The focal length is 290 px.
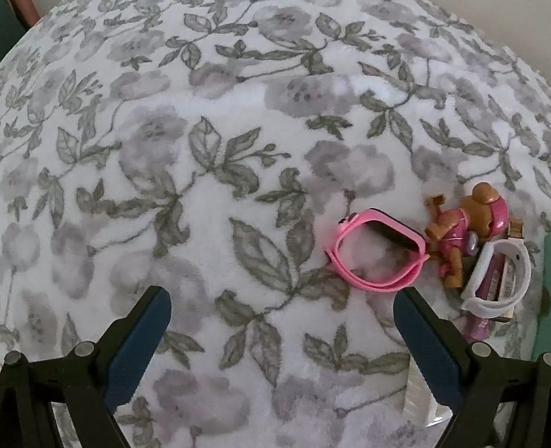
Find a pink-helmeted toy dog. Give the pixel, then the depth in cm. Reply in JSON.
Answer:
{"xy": [468, 226], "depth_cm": 16.8}

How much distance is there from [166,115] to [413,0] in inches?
14.40

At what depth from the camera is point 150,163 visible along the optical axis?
0.676ft

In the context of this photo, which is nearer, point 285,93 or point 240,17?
point 285,93

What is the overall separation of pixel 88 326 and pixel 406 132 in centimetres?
29.7

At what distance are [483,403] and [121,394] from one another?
0.096 metres

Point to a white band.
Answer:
(499,277)

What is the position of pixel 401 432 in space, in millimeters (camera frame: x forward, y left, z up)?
(150, -89, -151)

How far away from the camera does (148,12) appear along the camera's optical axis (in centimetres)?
27.2

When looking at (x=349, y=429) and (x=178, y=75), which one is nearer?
(x=349, y=429)

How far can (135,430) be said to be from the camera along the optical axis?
15.0 cm

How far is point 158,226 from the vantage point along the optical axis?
0.193m

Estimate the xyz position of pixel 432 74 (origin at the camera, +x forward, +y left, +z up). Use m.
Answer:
(0.232, -0.162, 0.151)

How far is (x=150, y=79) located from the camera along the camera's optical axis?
234 mm

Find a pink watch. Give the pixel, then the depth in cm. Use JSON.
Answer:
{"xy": [377, 249], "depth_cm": 18.7}

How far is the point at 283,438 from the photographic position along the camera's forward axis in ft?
0.499

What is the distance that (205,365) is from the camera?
0.548 ft

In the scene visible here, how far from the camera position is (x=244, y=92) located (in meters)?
0.218

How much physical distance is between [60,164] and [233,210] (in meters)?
0.179
